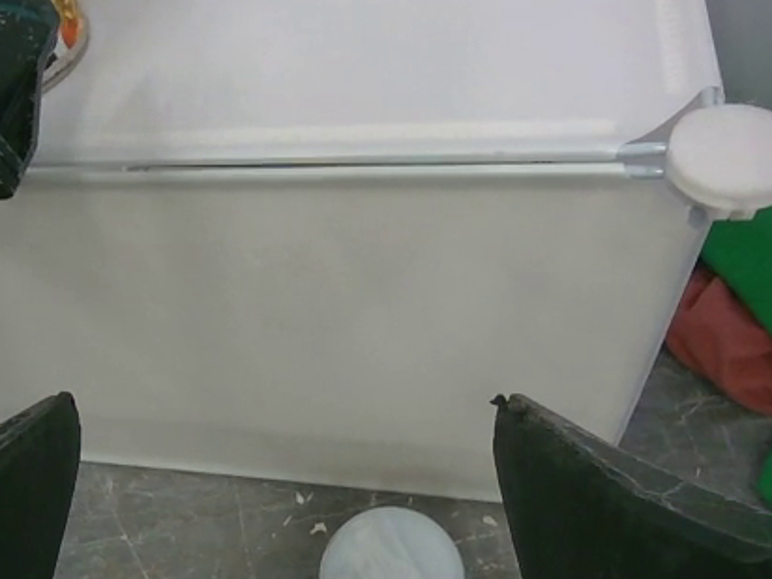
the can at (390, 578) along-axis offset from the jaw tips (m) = 0.060
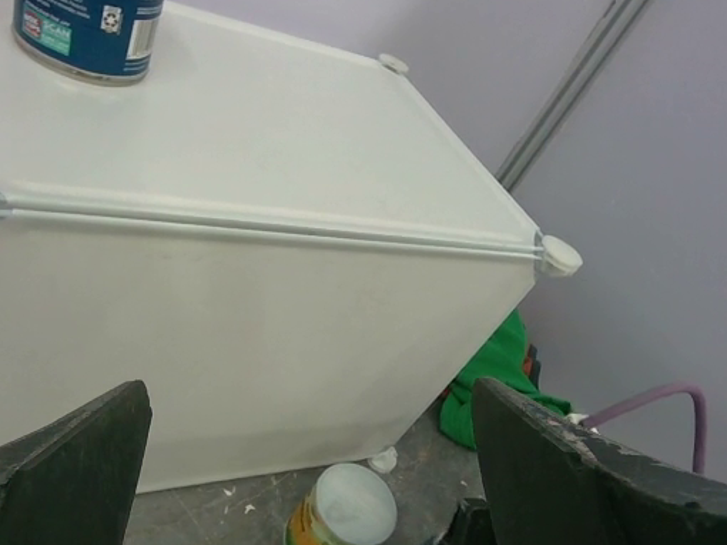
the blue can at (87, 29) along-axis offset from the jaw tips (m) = 0.257
